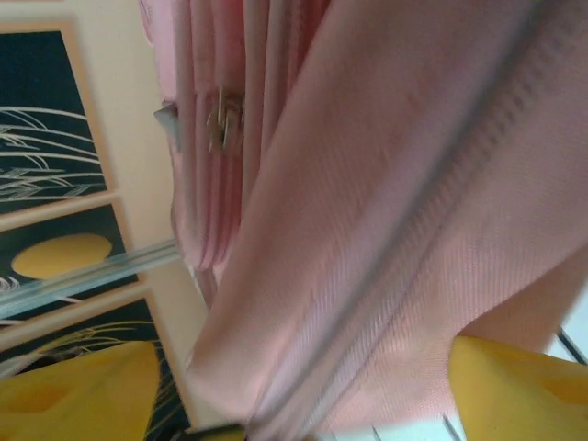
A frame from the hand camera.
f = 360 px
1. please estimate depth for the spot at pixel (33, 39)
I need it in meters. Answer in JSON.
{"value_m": 0.393}
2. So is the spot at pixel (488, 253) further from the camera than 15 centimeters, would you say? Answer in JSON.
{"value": false}
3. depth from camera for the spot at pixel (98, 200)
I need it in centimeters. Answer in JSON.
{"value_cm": 66.2}
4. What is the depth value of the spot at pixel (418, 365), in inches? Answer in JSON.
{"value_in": 3.7}
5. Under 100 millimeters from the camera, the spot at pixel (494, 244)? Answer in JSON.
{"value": true}
